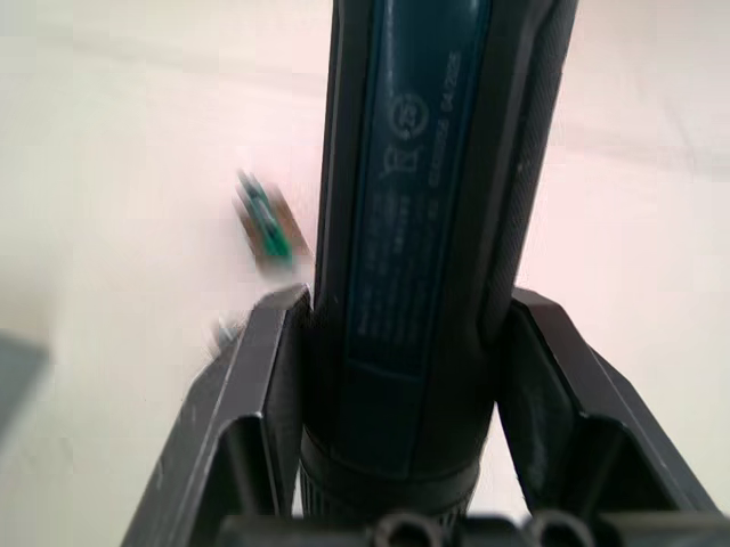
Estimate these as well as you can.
How far is the spot at pixel 398,262 from the black barrel @ 422,228?
Answer: 0.6 cm.
How far into the scene is the spot at pixel 512,100, counting from the camera?
A) 26.0 cm B) 6.0 cm C) 12.5 cm D) 2.9 cm
Answer: B
Quick one: depth of the black barrel @ 422,228?
A) 23.7 cm B) 3.3 cm C) 6.3 cm D) 12.3 cm
Answer: C
